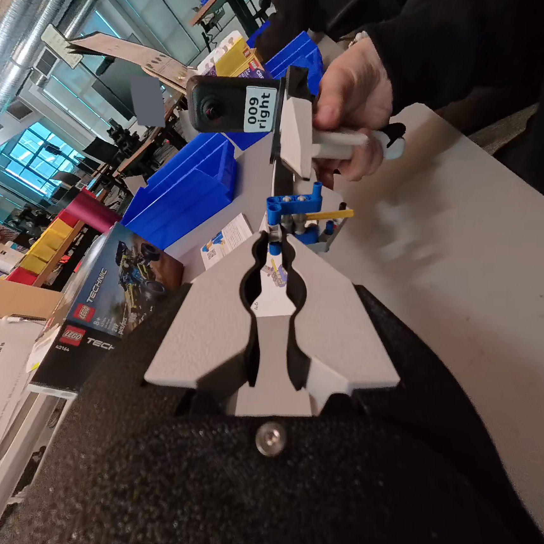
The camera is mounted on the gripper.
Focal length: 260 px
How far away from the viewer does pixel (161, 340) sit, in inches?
Its depth is about 3.0 in.
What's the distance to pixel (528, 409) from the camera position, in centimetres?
About 14.8 cm.
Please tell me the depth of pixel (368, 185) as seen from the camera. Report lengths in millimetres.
That's 320 mm.
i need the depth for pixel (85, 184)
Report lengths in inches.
Somewhere near 190.2 in.
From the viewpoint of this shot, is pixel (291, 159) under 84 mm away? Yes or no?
No
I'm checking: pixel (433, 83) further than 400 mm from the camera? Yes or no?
No
